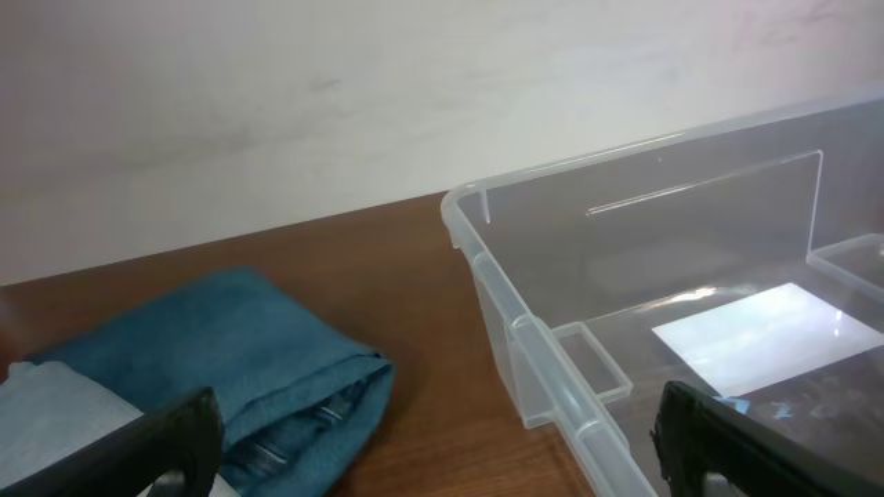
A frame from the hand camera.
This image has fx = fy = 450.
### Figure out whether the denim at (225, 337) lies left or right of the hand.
left

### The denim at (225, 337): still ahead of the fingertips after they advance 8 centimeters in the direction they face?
Yes.

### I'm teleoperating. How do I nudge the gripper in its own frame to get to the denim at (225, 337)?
15.7 centimeters to the left, 12.6 centimeters down, 19.0 centimeters forward.

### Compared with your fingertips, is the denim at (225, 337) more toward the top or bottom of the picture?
Top.

